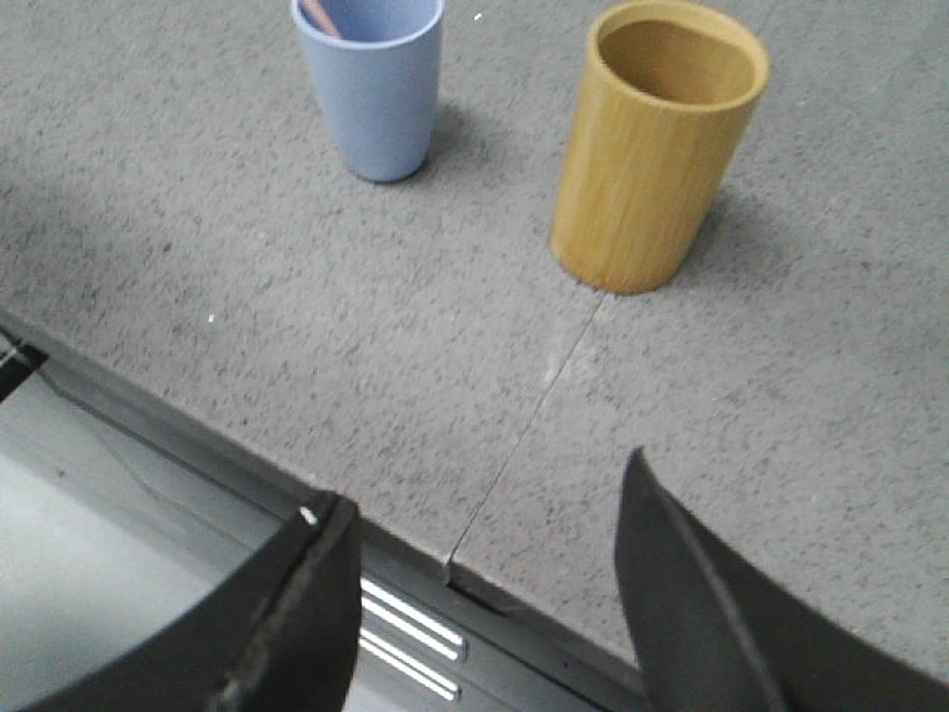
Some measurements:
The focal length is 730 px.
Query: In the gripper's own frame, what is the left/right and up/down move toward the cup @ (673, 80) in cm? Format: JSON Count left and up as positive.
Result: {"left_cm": -10, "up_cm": 6}
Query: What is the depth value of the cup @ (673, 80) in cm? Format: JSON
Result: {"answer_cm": 37}
